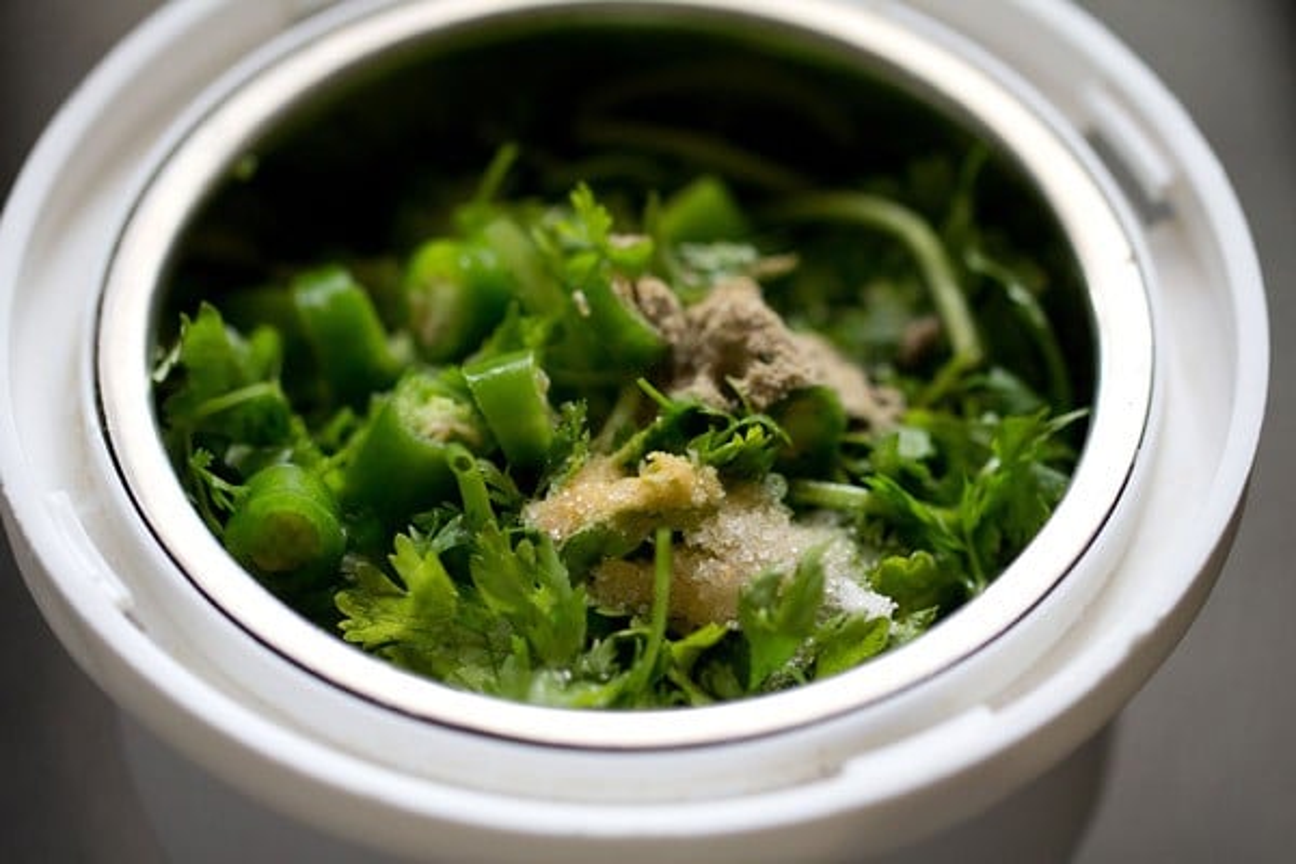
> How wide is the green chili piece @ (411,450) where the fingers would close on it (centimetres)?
0.9 cm
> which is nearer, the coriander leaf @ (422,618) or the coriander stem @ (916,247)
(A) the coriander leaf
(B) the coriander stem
A
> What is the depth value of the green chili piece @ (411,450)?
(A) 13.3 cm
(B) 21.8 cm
B
